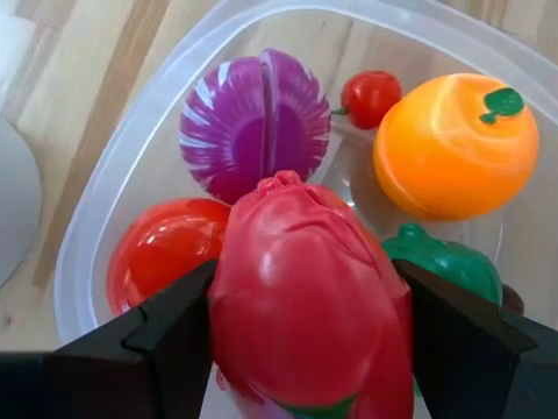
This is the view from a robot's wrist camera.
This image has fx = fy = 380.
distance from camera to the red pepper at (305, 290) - 7.5 centimeters
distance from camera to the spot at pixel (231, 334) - 7.8 centimeters
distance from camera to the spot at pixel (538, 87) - 16.7 centimeters
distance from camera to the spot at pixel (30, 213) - 15.7 centimeters
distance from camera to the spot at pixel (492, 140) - 11.8 centimeters
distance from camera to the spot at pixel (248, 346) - 7.6 centimeters
